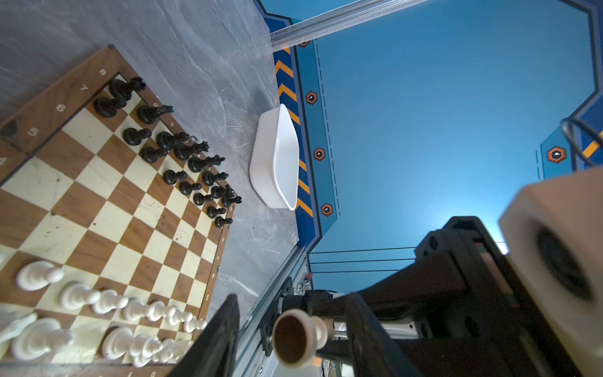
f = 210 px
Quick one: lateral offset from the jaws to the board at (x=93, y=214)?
6.2 in to the left or so.
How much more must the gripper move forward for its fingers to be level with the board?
Close to 3.2 in.
